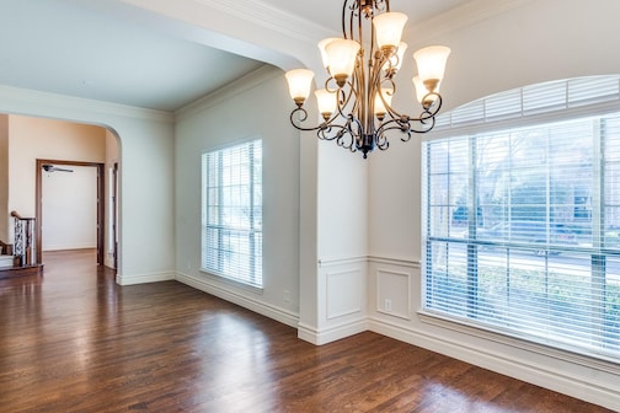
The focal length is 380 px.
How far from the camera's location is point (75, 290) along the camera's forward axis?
19.9 ft

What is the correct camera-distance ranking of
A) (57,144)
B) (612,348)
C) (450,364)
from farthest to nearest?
(57,144) → (450,364) → (612,348)

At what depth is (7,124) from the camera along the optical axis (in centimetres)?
787

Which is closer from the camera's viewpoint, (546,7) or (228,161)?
(546,7)

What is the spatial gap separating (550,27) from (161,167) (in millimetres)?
6062

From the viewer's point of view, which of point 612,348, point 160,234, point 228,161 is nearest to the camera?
point 612,348

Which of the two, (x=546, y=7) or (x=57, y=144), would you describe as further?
(x=57, y=144)

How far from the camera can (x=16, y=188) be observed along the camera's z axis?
8.12 meters

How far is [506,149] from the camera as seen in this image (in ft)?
11.1

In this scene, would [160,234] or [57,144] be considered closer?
[160,234]

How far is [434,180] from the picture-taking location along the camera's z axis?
3.83 meters

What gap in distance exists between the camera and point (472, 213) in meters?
3.59

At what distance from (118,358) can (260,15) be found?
11.0 ft

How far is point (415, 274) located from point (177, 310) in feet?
10.2

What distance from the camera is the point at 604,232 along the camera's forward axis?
291 cm

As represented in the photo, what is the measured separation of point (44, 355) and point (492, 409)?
150 inches

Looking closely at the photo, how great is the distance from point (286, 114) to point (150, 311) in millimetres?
3116

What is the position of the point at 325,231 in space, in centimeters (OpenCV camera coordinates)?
(15, 26, 398)

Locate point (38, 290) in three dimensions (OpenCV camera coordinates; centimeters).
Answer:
(-452, 140, 606)

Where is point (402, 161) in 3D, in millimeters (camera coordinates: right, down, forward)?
(940, -463, 4006)

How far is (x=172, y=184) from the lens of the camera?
23.2ft

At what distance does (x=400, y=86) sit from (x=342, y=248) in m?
1.78

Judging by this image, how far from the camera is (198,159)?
633cm
